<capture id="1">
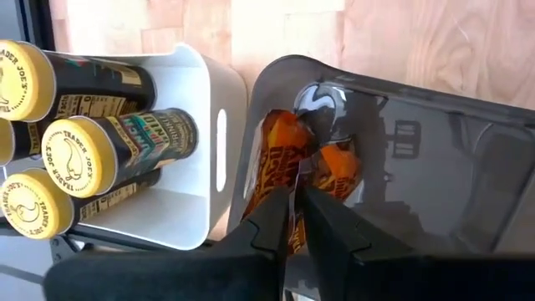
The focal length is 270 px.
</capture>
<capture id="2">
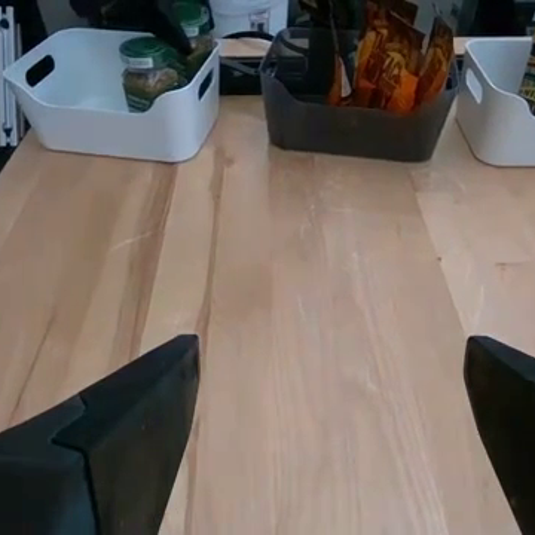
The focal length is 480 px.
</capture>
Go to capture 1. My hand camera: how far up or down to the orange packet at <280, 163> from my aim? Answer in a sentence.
Shift 0.1 inches up to line up.
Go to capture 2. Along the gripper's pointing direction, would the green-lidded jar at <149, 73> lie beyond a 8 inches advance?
yes
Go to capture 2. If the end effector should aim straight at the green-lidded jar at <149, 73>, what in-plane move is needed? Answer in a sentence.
Jog 5.7 inches to the left and 2.8 inches up.
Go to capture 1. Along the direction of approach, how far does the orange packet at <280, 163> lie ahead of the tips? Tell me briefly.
Around 1.3 inches forward.
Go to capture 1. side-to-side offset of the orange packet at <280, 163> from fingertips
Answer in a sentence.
My estimate is 0.2 inches to the left.
